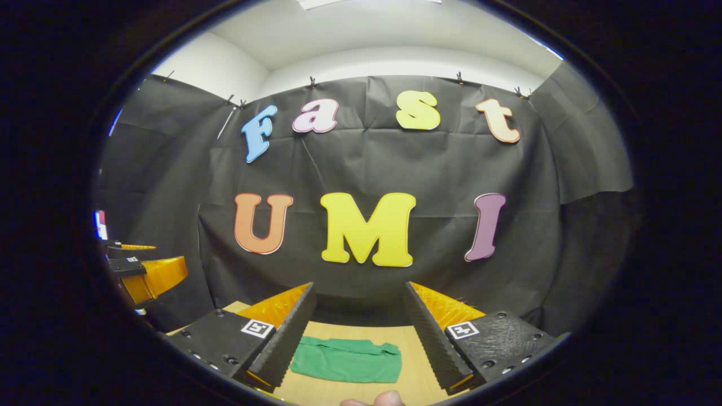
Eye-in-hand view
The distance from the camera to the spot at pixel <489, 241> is 0.551 m.
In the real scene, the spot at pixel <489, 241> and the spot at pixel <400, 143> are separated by 0.548 m, point to point.
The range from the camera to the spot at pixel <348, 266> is 0.652 m.
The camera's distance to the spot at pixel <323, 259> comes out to 0.666 m.
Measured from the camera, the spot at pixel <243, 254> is 0.689 m away.
